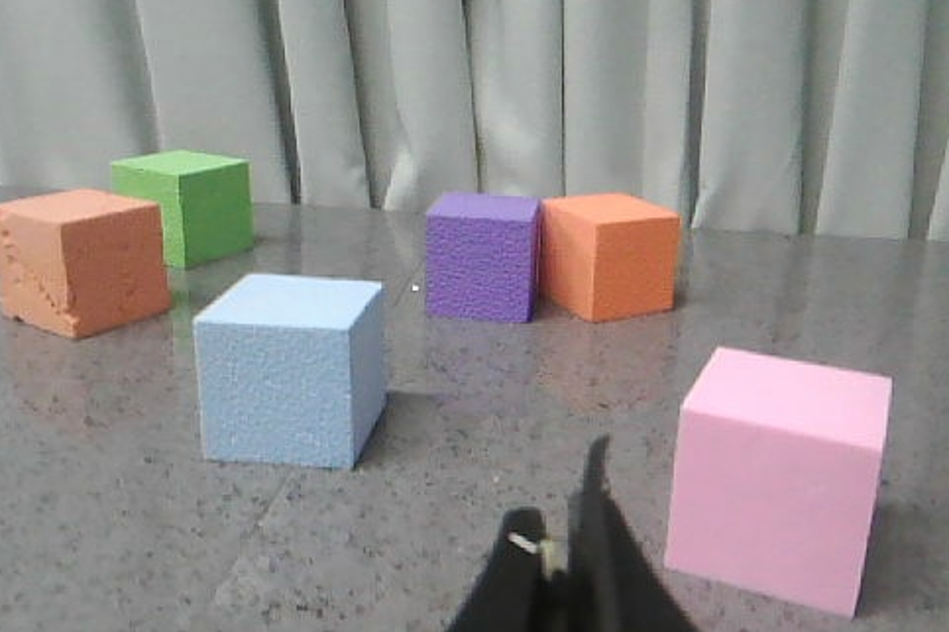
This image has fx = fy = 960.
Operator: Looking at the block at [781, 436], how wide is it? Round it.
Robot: 6 cm wide.
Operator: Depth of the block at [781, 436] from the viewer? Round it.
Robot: Around 30 cm.
